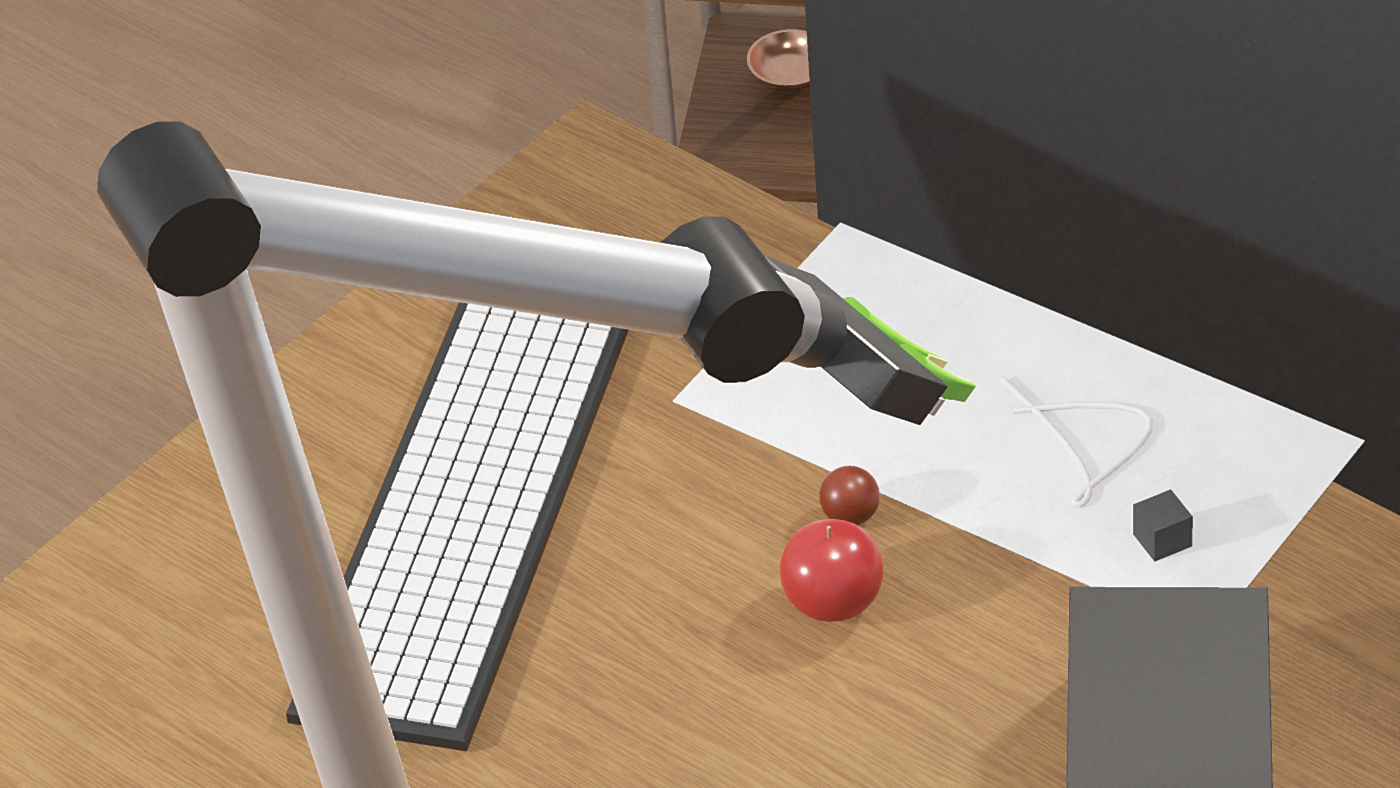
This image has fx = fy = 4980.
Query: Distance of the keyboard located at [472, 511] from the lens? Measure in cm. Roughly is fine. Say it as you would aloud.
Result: Three hundred fifty-six centimetres.
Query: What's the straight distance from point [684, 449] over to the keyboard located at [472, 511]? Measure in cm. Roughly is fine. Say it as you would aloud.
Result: Seventeen centimetres.
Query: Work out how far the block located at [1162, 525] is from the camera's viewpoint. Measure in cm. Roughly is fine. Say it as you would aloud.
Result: Three hundred forty-nine centimetres.
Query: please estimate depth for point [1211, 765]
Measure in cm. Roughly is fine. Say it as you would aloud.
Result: Three hundred twenty-five centimetres.
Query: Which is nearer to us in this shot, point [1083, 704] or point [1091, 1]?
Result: Point [1083, 704].
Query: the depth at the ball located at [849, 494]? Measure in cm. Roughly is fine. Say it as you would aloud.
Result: Three hundred fifty-two centimetres.
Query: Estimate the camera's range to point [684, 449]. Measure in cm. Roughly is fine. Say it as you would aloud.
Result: Three hundred sixty-two centimetres.
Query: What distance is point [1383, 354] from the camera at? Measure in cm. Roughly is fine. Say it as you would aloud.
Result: Three hundred ninety centimetres.
